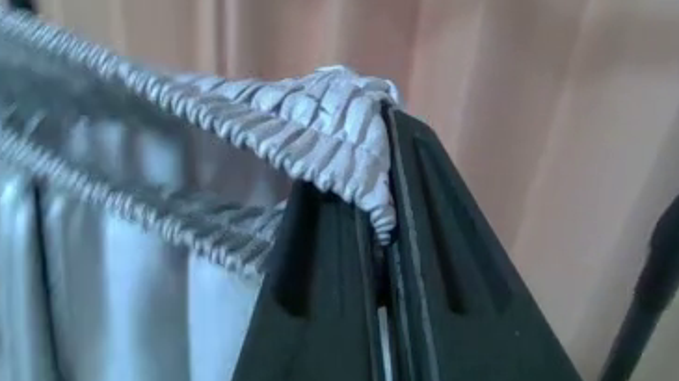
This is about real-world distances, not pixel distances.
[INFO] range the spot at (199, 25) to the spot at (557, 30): 491 millimetres
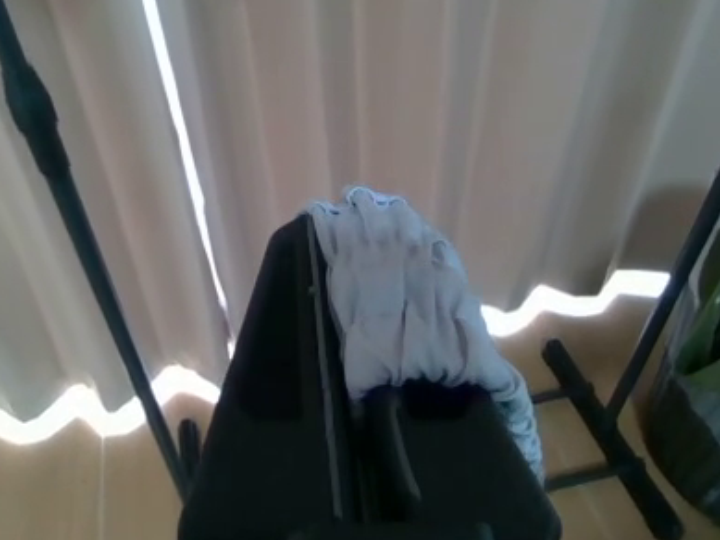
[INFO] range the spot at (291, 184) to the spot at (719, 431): 709 millimetres
